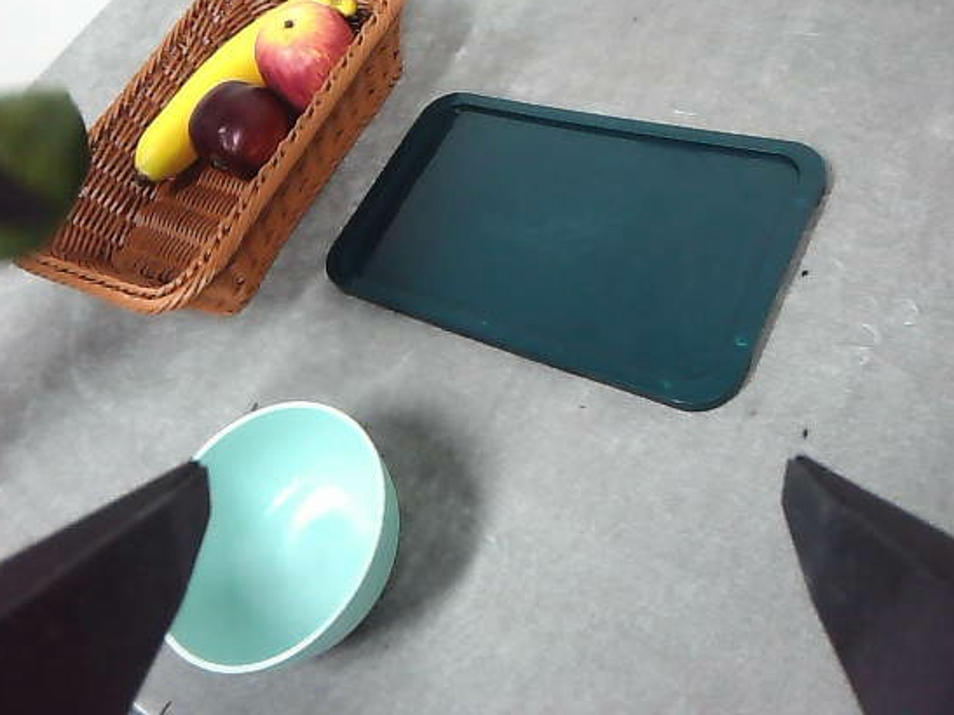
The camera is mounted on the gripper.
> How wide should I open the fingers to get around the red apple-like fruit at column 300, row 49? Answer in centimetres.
7.0
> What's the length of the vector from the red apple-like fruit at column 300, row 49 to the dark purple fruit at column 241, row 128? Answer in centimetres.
6.5
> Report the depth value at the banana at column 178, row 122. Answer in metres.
0.549
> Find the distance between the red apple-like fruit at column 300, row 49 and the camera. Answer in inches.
20.4
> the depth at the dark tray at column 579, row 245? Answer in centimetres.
44.6
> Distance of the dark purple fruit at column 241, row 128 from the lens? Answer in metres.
0.509
